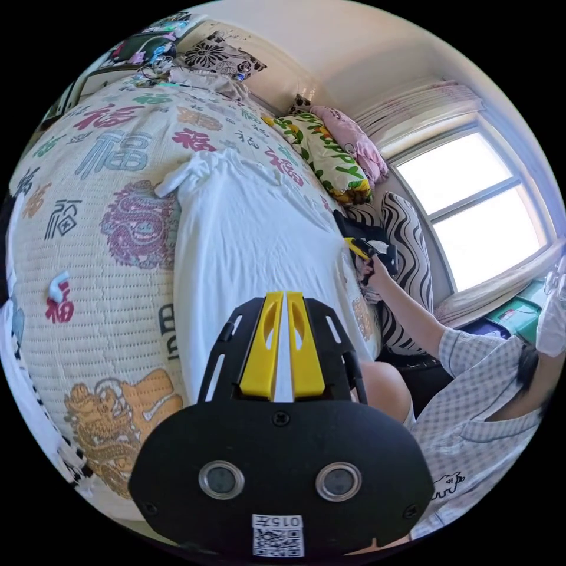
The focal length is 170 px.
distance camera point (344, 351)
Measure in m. Its depth is about 0.075 m.
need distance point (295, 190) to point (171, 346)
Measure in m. About 0.549 m apart.
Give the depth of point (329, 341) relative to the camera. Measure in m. Point (329, 341) sits about 0.081 m away.
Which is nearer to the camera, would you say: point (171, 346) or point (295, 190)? Point (171, 346) sits closer.
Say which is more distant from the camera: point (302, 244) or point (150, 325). The more distant is point (302, 244).
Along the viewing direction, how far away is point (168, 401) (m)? Looks like 0.125 m.
